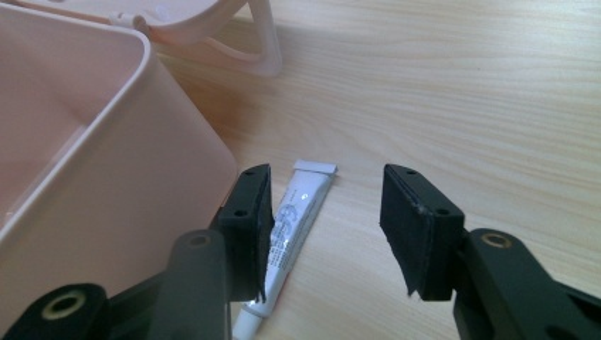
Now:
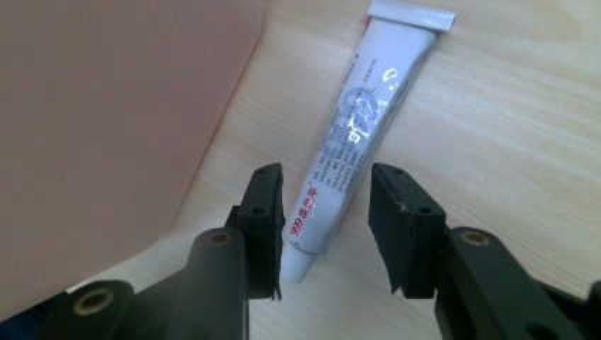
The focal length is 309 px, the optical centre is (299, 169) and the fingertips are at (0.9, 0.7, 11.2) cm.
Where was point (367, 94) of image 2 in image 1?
[292, 207]
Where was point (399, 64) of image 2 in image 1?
[309, 191]
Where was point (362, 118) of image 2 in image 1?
[288, 221]
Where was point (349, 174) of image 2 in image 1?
[281, 255]
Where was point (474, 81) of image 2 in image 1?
[356, 200]
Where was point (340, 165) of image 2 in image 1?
[275, 249]
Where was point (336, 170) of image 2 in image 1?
[273, 253]
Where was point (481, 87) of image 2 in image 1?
[360, 203]
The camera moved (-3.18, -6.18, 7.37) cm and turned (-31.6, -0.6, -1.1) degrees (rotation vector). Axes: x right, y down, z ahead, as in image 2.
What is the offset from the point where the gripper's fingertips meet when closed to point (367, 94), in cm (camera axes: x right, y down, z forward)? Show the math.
Same point in image 1: (292, 207)
Lens distortion: small
With the camera's turn undone = (292, 207) rotated by (31.6, 0.6, 1.1) degrees = (296, 27)
Disparity in x = 296 − 367 = -71 px
Pixels from centre = 296 − 299 = -3 px
Depth = (focal length × move right − pixels from centre × move ahead) / disparity = (309 × (-3.18) − (-3) × 7.37) / (-71) = (-982.62 − (-22.11)) / (-71) = -960.51 / (-71) = 13.5 cm
Right of the camera = (x − centre x) × depth / focal length = (367 − 299) × 13.5 / 309 = 3.0 cm
Down from the camera = (y − centre y) × depth / focal length = (94 − 169) × 13.5 / 309 = -3.3 cm
From the fingertips = (right, down, depth) − fingertips = (3.0, -3.3, 13.5) − (0.9, 0.7, 11.2) = (2.1, -4.0, 2.3) cm
Between the fingers? no
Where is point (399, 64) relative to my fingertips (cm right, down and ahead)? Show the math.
Same point in image 1: (309, 191)
Lens distortion: small
With the camera's turn undone = (309, 191) rotated by (31.6, 0.6, 1.1) degrees = (315, 8)
Disparity in x = 315 − 399 = -84 px
Pixels from centre = 315 − 299 = 16 px
Depth = (focal length × move right − pixels from centre × move ahead) / disparity = (309 × (-3.18) − 16 × 7.37) / (-84) = (-982.62 − 117.92) / (-84) = -1100.54 / (-84) = 13.1 cm
Right of the camera = (x − centre x) × depth / focal length = (399 − 299) × 13.1 / 309 = 4.2 cm
Down from the camera = (y − centre y) × depth / focal length = (64 − 169) × 13.1 / 309 = -4.5 cm
From the fingertips = (right, down, depth) − fingertips = (4.2, -4.5, 13.1) − (0.9, 0.7, 11.2) = (3.3, -5.2, 1.9) cm
Between the fingers? no
